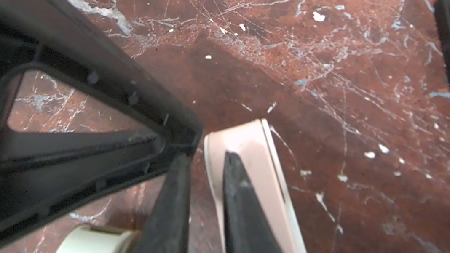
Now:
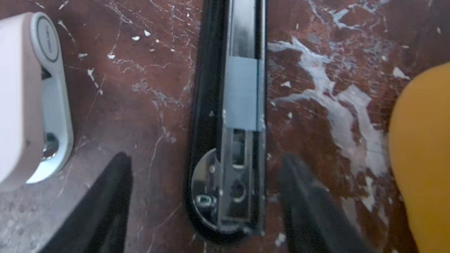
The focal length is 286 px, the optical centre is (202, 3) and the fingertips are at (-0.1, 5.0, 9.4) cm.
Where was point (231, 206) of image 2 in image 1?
out of view
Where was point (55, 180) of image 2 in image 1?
out of view
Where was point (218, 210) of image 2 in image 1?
out of view
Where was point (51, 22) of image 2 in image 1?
[270, 129]
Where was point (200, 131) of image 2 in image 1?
out of view
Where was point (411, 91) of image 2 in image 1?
out of view
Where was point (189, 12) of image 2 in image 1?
[437, 122]
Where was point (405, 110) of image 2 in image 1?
out of view
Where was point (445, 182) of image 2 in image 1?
out of view
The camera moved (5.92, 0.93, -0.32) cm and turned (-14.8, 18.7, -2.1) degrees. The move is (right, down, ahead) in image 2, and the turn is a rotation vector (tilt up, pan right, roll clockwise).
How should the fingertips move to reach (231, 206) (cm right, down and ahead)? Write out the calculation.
Match in image 1: out of view, so can't triangulate
Depth by eye: about 9.5 cm
Right of the camera: about 1.0 cm
Down from the camera: about 6.3 cm
Offset = (right, down, depth) - fingertips = (1.0, 6.3, 9.5) - (-0.1, 5.0, 9.4) = (1.1, 1.3, 0.1) cm
Would closing now pinch that exact spot? maybe
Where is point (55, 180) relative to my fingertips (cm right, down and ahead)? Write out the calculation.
Match in image 1: out of view, so can't triangulate
Depth by eye: about 12.5 cm
Right of the camera: about -6.4 cm
Down from the camera: about 7.2 cm
Offset = (right, down, depth) - fingertips = (-6.4, 7.2, 12.5) - (-0.1, 5.0, 9.4) = (-6.3, 2.2, 3.1) cm
Would closing now pinch that exact spot? no
